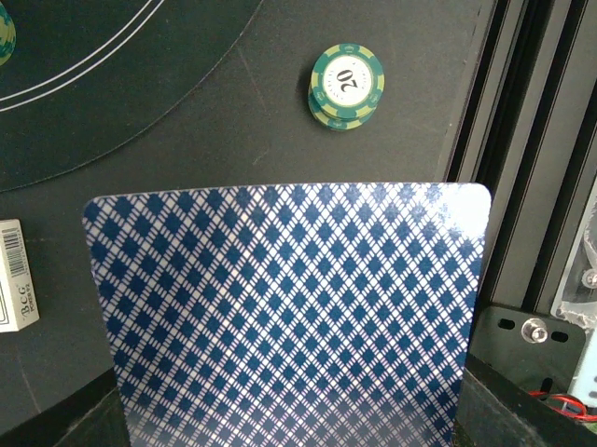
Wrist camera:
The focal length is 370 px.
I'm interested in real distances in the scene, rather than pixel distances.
The vector from pixel <106, 304> to pixel <101, 256> has a length of nine millimetres.
Out of pixel <101, 256> and pixel <323, 19>, the one further from the camera is pixel <323, 19>.
Relative to the camera, pixel <280, 309> sits at a depth of sixty-five millimetres.
